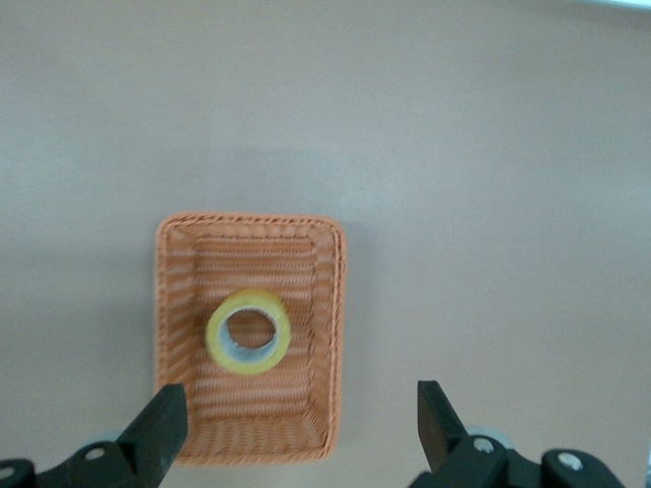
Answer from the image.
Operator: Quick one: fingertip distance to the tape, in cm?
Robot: I'd put it at 40.5 cm.
